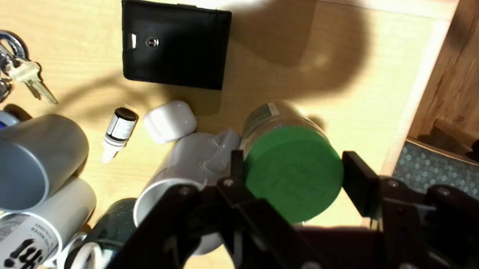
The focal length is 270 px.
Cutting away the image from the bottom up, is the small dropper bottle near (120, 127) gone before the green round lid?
no

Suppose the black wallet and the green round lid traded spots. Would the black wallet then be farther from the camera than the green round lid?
no

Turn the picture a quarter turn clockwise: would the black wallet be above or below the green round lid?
above

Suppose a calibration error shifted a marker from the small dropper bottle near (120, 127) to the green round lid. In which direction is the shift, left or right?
right

